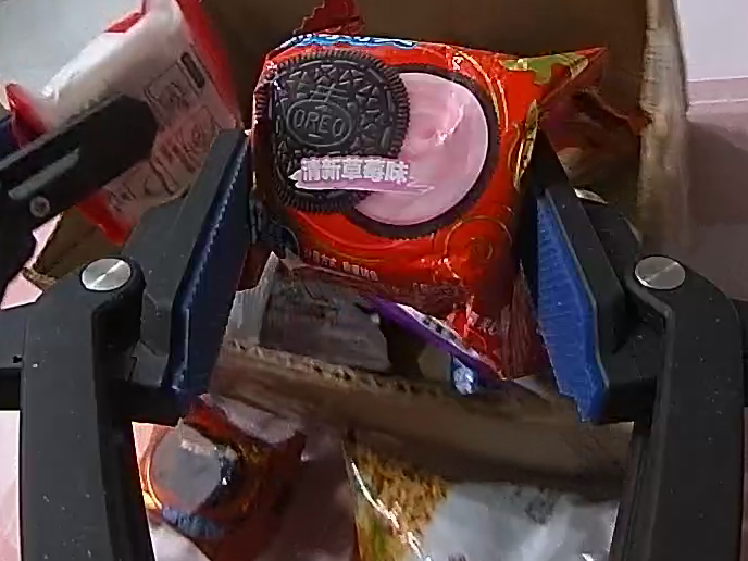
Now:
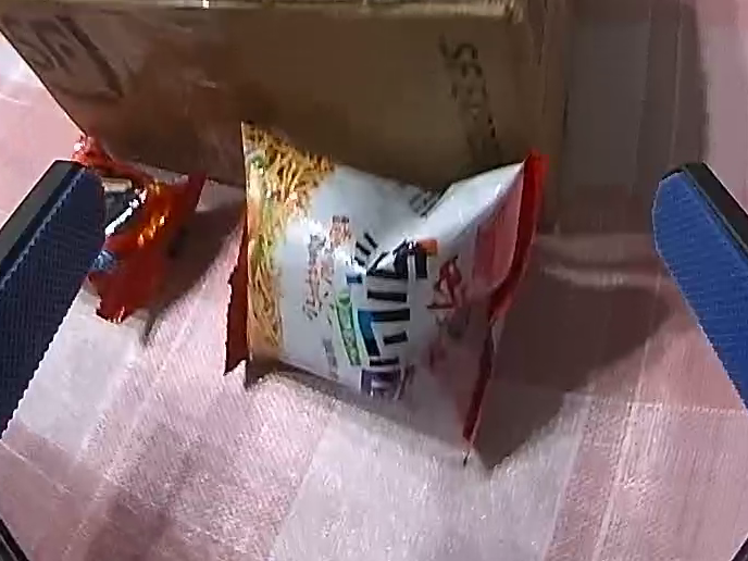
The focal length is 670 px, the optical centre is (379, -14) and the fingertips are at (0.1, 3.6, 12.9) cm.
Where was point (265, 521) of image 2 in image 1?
out of view
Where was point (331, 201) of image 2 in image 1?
[445, 536]
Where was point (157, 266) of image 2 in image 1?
[263, 524]
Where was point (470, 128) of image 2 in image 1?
[594, 459]
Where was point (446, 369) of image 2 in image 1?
out of view
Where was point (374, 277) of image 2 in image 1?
out of view
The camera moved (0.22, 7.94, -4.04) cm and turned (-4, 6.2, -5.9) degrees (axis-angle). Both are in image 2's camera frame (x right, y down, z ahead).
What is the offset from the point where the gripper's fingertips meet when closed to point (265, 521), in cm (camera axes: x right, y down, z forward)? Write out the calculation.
In image 1: out of view, so can't triangulate
Depth: about 16.5 cm
Right of the camera: about -3.7 cm
Down from the camera: about 17.6 cm
From the fingertips = (right, down, depth) - fingertips = (-3.7, 17.6, 16.5) - (0.1, 3.6, 12.9) = (-3.8, 14.0, 3.6) cm
If I closed now, would that point be between the fingertips? no
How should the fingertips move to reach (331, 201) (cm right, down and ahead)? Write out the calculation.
In image 1: (445, 536)
Lens distortion: too large to triangulate
Depth: about 18.9 cm
Right of the camera: about -1.4 cm
Down from the camera: about 6.3 cm
From the fingertips = (right, down, depth) - fingertips = (-1.4, 6.3, 18.9) - (0.1, 3.6, 12.9) = (-1.5, 2.7, 6.0) cm
If I closed now, would that point be between the fingertips? no
